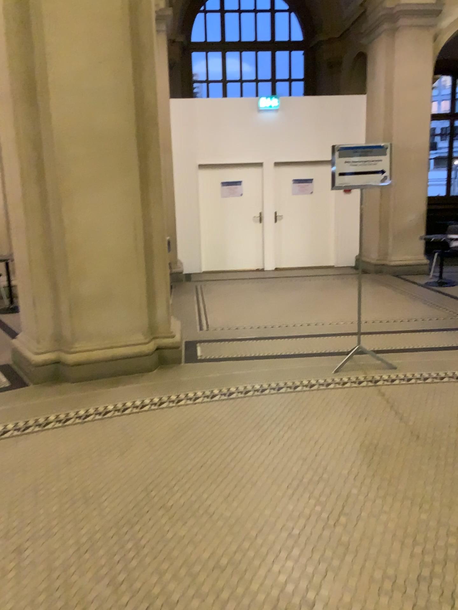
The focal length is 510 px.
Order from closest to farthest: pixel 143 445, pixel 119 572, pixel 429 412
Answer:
1. pixel 119 572
2. pixel 143 445
3. pixel 429 412

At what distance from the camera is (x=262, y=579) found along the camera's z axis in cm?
186

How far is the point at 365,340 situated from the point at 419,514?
8.73 feet

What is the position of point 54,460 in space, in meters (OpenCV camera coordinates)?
(-0.94, 0.88, 2.76)

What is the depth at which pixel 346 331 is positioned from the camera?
16.1 ft

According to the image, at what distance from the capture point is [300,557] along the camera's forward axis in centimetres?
196

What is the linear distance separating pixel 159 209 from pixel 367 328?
2.30 meters

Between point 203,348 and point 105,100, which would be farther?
point 203,348

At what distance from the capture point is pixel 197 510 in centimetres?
228

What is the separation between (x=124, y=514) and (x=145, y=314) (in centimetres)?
213

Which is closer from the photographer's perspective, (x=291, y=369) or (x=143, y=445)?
(x=143, y=445)

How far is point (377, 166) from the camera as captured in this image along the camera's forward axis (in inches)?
153

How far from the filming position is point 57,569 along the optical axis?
193cm

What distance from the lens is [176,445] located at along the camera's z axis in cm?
288

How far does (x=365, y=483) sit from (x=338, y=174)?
2320mm

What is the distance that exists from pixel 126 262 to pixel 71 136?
3.34ft

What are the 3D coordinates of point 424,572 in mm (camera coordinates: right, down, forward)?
(729, 1016, 1879)

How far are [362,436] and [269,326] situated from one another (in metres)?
2.14

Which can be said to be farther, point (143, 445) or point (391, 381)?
point (391, 381)

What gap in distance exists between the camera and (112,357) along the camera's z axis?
407 cm

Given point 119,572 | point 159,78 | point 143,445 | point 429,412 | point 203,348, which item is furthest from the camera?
point 203,348

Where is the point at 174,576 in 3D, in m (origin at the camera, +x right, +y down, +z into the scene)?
(-0.20, 1.04, 1.88)

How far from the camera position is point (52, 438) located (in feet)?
9.92
